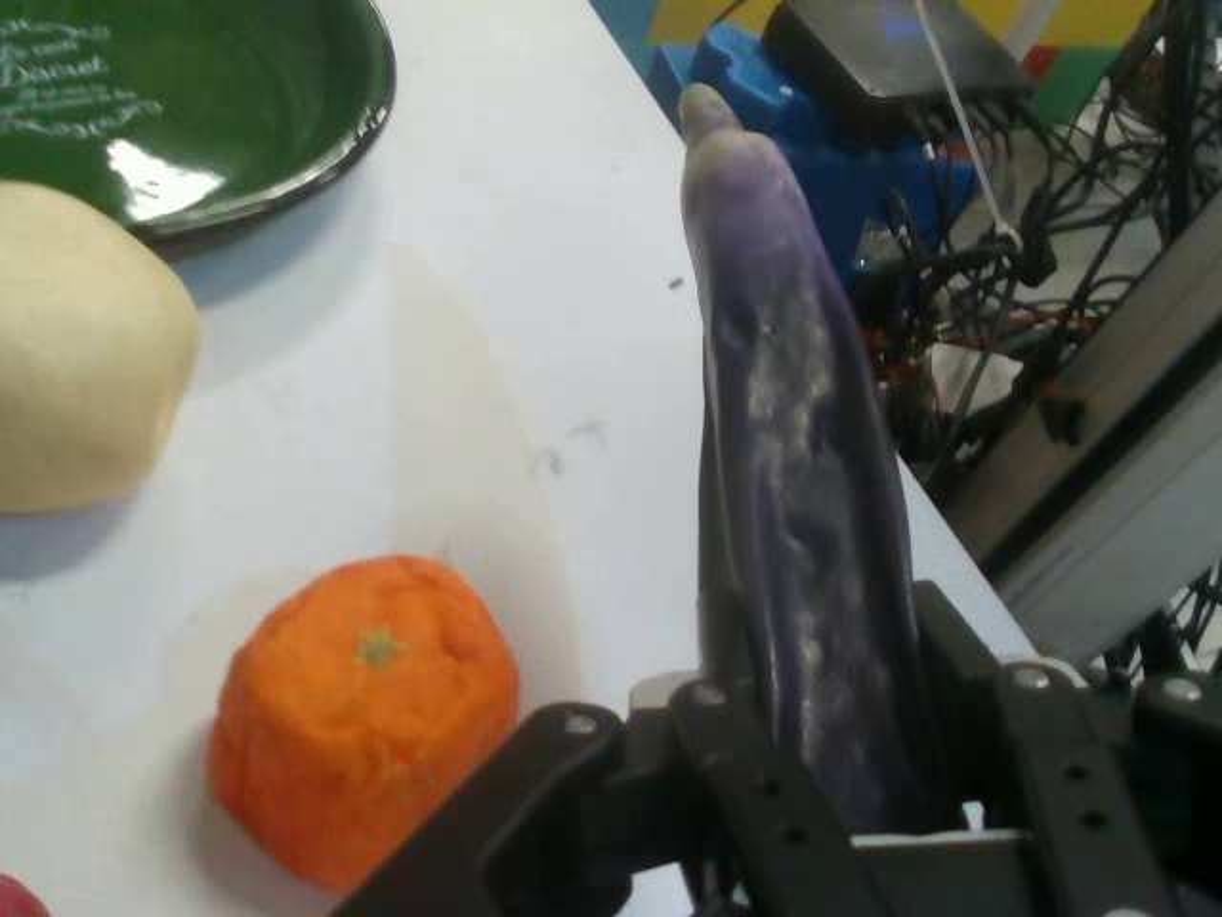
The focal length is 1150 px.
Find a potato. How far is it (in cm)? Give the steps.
Position in the image: (100, 323)
Opposite edges: (100, 214), (100, 499)
Apparent size = 499 - 214 = 285 px
True size ≈ 6.6 cm
Depth = focal length · true size / apparent size = 1150 · 6.6 / 285 = 26.6 cm
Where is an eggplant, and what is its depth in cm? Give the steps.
Position in the image: (804, 520)
Opposite edges: (703, 477), (887, 444)
Apparent size = √((887 - 703)² + (477 - 444)²) = 187 px
True size ≈ 2.9 cm
Depth = focal length · true size / apparent size = 1150 · 2.9 / 187 = 17.8 cm
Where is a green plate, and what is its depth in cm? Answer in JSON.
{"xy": [188, 115], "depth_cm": 39.1}
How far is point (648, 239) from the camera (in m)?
0.43
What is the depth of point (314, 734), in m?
0.22
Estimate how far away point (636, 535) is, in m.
0.34
